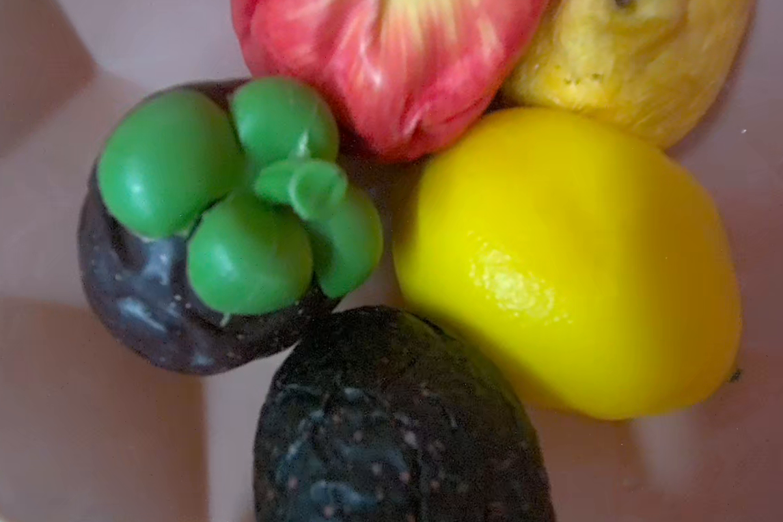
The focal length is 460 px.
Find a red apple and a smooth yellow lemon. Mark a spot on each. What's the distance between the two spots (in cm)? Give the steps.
Red apple: pixel (386, 0), depth ≈ 8.2 cm
Smooth yellow lemon: pixel (564, 251), depth ≈ 9.1 cm
Offset across the image ≈ 5.4 cm
Depth offset = 9.1 − 8.2 = 0.9 cm
Total distance = √(offset across the image² + depth offset²) = √(5.4² + 0.9²) = 5.5 cm
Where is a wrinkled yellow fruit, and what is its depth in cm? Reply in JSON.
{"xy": [632, 51], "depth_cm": 9.8}
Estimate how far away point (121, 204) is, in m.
0.077
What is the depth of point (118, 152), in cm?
7.6
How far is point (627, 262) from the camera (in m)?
0.090
